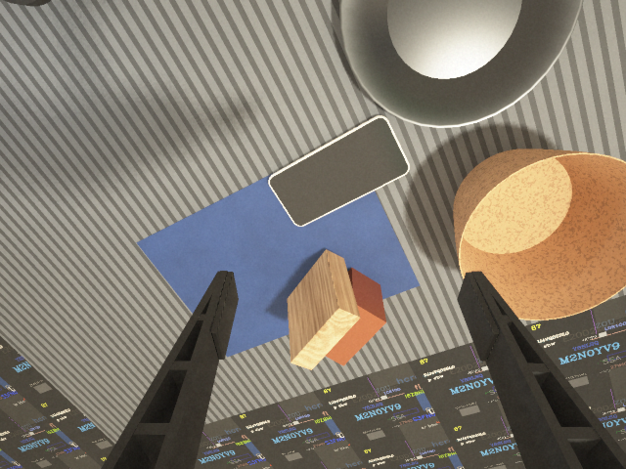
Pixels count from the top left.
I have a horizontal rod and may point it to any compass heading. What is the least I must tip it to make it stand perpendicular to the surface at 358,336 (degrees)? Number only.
90
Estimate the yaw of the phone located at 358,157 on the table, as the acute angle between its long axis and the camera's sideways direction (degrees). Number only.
30
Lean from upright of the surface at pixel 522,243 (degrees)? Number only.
89
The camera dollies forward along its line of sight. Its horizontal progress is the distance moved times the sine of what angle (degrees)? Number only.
26
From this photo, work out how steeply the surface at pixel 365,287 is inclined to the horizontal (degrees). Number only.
90
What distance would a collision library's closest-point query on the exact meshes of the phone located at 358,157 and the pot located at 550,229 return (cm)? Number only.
6.4
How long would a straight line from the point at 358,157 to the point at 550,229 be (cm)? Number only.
25.8
